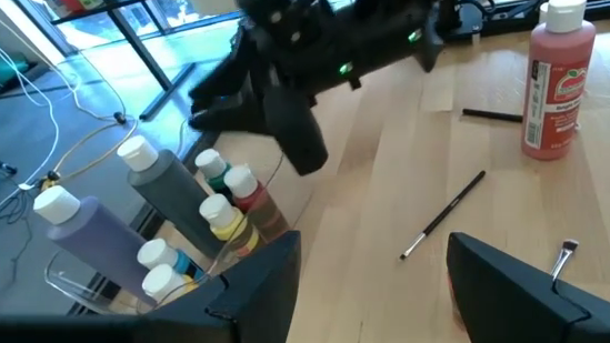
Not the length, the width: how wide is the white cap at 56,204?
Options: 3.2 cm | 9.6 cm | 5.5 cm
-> 3.2 cm
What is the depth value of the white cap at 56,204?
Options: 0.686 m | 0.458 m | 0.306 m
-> 0.306 m
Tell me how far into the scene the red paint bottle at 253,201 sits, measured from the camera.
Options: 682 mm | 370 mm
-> 370 mm
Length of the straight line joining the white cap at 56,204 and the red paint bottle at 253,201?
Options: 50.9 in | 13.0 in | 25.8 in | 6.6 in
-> 6.6 in
